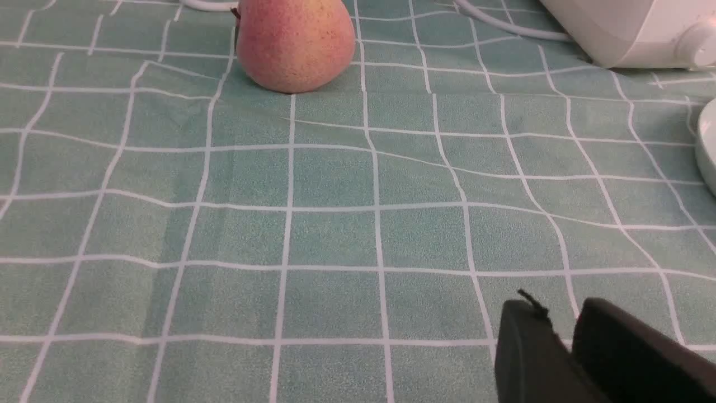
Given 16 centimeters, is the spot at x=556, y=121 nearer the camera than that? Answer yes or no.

No.

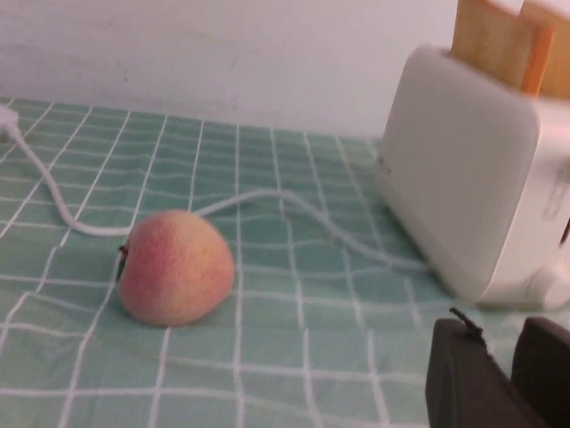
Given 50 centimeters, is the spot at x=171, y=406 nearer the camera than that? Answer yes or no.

Yes.

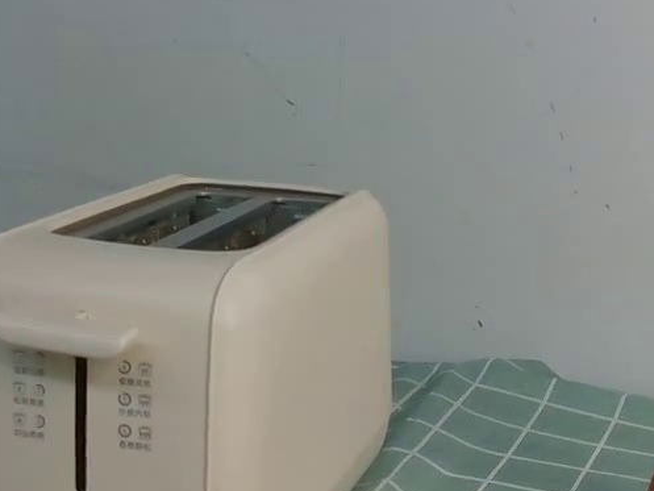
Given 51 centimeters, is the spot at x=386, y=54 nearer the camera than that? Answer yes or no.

No.

